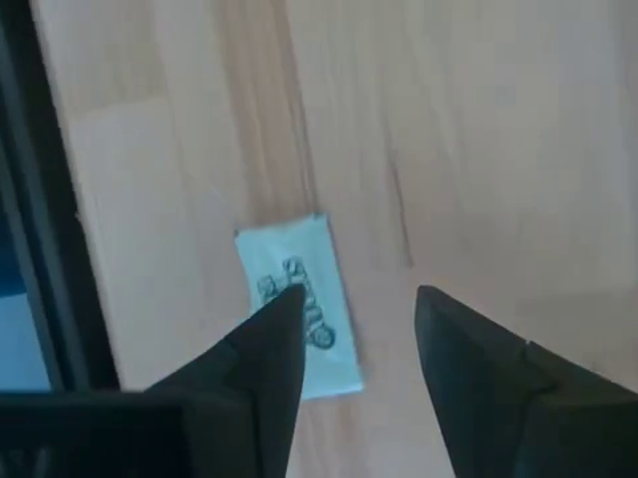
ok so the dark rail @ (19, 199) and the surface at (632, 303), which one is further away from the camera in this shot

dark rail @ (19, 199)

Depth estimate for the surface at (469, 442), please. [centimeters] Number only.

7.7

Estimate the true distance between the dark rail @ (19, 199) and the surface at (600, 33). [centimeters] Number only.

18.4

